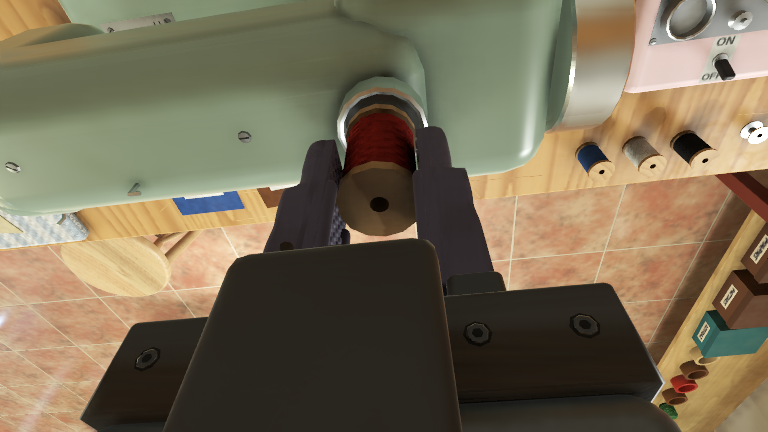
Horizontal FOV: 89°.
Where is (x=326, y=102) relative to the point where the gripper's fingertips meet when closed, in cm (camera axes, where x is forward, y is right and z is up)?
(2.8, -2.6, 3.3)

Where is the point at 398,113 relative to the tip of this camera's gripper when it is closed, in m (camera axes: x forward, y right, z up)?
(0.005, 0.007, 0.022)

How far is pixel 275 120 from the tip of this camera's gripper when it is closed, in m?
0.067

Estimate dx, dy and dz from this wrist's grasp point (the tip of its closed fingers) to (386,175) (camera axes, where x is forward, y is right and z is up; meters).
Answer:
(-0.028, 0.002, -0.008)

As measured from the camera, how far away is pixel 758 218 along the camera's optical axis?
4.163 ft

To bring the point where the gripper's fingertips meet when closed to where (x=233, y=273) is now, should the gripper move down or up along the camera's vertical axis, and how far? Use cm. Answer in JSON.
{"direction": "down", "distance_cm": 2.9}

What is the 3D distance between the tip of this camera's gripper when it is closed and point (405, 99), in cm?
3.5

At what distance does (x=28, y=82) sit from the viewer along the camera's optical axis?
19.1 cm

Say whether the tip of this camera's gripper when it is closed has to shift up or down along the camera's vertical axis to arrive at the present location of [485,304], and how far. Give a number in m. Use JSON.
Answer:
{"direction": "down", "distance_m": 0.037}

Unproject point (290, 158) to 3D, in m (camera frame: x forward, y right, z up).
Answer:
(0.205, -0.049, 0.030)

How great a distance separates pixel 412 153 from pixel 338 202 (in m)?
0.036

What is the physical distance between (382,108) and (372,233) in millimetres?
53

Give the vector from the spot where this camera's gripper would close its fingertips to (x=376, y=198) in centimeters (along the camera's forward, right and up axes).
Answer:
(-1.2, -0.1, -1.4)

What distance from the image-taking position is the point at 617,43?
18.1 cm

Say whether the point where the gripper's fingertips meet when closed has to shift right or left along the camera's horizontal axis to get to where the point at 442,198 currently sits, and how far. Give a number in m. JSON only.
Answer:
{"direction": "right", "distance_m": 0.018}

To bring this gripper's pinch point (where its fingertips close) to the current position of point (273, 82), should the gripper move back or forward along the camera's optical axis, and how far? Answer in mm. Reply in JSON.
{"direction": "forward", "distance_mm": 24}

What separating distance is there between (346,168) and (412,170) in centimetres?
2.4

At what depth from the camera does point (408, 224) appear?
143 millimetres

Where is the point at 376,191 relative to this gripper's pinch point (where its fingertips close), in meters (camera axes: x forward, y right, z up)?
(-0.023, -0.001, -0.013)

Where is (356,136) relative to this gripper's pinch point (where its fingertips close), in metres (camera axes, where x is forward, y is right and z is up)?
(-0.004, -0.009, 0.010)
